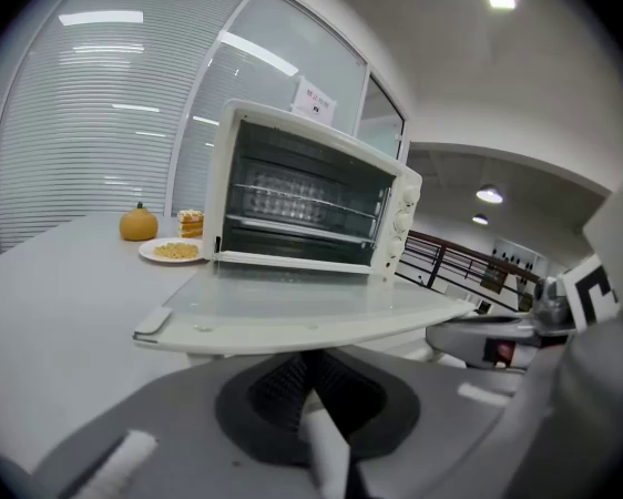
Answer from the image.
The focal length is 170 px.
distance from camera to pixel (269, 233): 291 mm
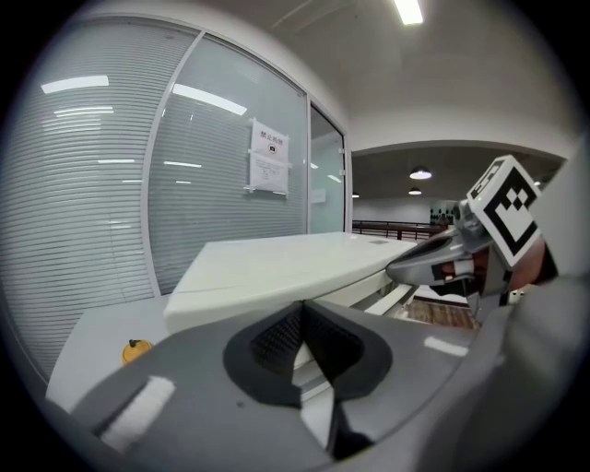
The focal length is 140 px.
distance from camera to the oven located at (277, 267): 141 mm
